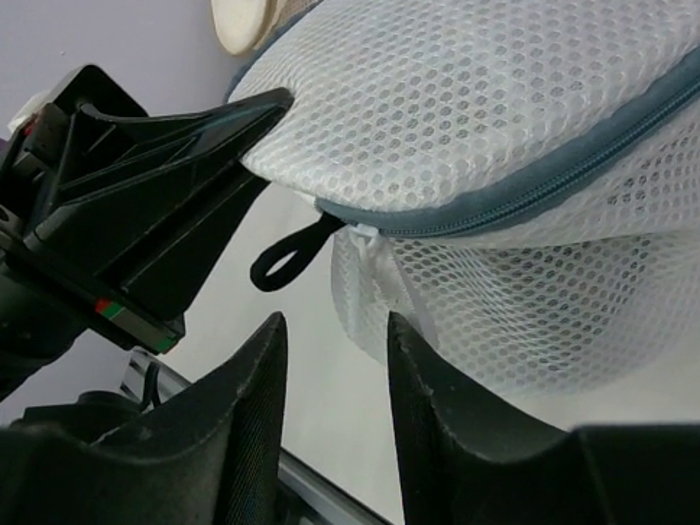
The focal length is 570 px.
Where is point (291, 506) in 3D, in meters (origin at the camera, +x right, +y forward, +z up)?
(-0.038, 0.370, -0.159)

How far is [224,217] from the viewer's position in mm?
171

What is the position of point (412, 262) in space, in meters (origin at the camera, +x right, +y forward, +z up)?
(0.017, 0.151, 0.000)

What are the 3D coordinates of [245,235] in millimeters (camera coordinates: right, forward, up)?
(-107, 577, 28)

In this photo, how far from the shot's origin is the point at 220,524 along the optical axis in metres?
0.066

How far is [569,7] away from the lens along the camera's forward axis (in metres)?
0.131

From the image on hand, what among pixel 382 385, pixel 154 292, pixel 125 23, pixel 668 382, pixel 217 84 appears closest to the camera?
pixel 154 292

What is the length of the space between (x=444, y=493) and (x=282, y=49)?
0.152 metres

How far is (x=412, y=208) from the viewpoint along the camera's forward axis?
0.125m

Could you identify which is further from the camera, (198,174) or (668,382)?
(668,382)

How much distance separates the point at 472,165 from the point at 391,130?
24mm

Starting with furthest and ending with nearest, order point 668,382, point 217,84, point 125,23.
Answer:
1. point 217,84
2. point 125,23
3. point 668,382

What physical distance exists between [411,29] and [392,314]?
76 mm

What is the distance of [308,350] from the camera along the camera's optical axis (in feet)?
1.404

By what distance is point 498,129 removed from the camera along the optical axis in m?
0.122

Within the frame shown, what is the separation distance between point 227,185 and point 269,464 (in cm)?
8.9

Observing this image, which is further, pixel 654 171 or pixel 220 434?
pixel 654 171

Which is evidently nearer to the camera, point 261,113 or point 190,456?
point 190,456

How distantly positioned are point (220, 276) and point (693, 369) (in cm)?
45.4

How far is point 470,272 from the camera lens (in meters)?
0.149

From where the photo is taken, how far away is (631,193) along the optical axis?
5.16 inches

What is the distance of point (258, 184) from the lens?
0.553ft

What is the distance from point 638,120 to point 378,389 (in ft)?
0.876
